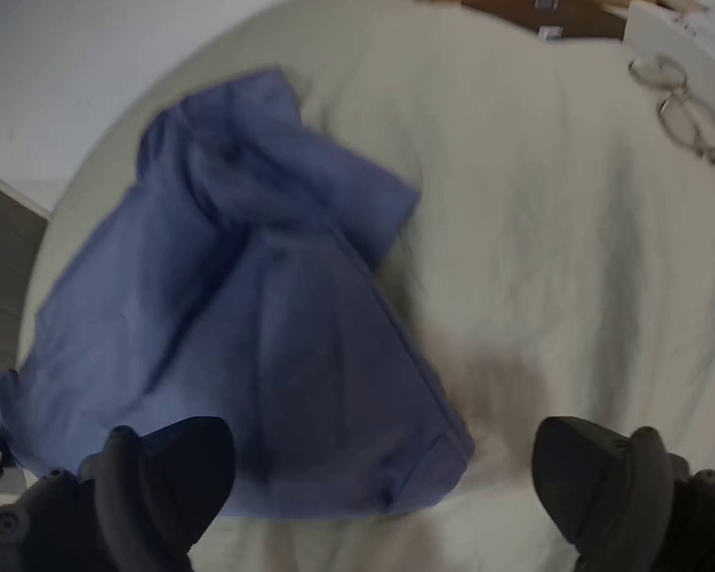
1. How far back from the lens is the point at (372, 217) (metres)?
0.147 m
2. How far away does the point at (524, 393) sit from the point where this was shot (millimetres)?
98 mm
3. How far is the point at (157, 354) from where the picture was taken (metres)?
0.138 m
